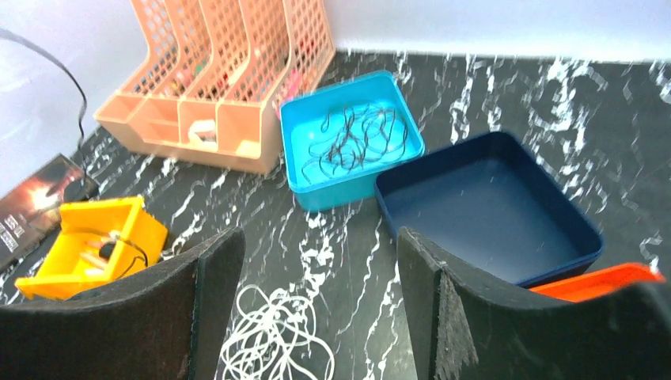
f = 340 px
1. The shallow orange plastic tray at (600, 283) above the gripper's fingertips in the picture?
no
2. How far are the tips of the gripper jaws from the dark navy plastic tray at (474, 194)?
roughly 13.7 inches
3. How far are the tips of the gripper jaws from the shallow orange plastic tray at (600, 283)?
roughly 12.7 inches
